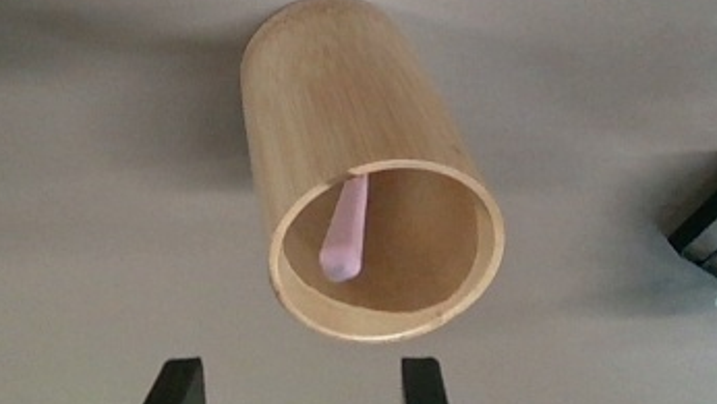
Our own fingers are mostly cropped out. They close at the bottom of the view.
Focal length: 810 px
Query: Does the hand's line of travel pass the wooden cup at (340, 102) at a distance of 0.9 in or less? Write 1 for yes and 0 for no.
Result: 0
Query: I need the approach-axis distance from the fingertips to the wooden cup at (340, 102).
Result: about 12 cm
